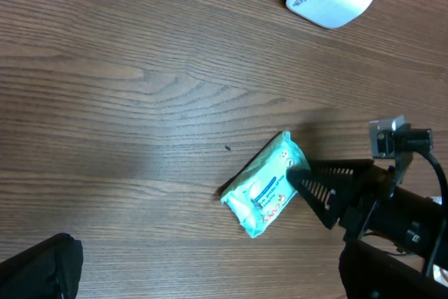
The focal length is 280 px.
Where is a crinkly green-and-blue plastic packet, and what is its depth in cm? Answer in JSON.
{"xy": [259, 194], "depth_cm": 33.5}
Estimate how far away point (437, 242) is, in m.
0.24
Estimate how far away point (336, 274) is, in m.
0.42
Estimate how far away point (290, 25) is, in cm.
35.8
